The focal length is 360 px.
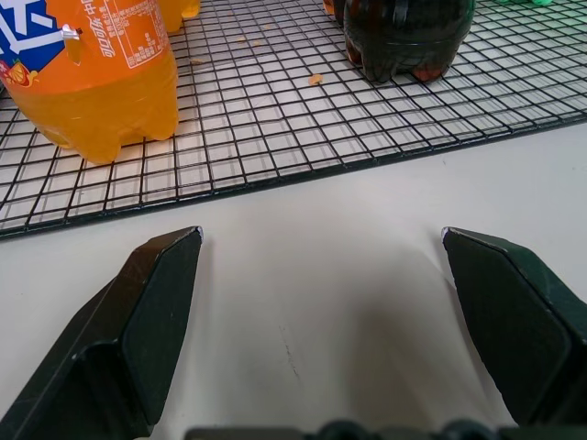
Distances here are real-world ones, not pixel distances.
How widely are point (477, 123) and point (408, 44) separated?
1.85 inches

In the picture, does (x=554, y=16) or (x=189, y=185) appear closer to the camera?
(x=189, y=185)

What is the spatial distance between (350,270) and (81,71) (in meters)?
0.116

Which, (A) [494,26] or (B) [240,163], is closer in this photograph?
(B) [240,163]

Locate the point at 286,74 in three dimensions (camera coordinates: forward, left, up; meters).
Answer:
(0.198, 0.004, 0.081)

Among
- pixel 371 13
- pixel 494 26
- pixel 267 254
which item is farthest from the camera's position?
pixel 494 26

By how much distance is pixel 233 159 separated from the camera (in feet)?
0.486

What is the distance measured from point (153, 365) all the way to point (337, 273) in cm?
6.0

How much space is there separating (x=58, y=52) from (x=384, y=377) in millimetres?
144

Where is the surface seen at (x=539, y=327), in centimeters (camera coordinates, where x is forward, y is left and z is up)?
(6.5, -4.4, -1.9)

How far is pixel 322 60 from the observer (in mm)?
211

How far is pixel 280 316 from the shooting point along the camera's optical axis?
0.103m

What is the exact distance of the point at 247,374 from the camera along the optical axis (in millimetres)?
93

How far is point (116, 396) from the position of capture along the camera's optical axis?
62mm

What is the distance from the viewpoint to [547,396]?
6.4 centimetres

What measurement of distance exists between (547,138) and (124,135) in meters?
0.178

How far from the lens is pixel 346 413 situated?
85 mm

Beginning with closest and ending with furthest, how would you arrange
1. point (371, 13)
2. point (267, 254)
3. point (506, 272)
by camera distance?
point (506, 272)
point (267, 254)
point (371, 13)

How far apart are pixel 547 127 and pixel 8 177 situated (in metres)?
0.230

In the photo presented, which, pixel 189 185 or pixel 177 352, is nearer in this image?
pixel 177 352

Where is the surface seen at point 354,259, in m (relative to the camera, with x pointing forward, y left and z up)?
(0.114, -0.019, -0.012)

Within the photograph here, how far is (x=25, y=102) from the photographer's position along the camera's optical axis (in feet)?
0.430

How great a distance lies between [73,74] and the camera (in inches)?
4.95
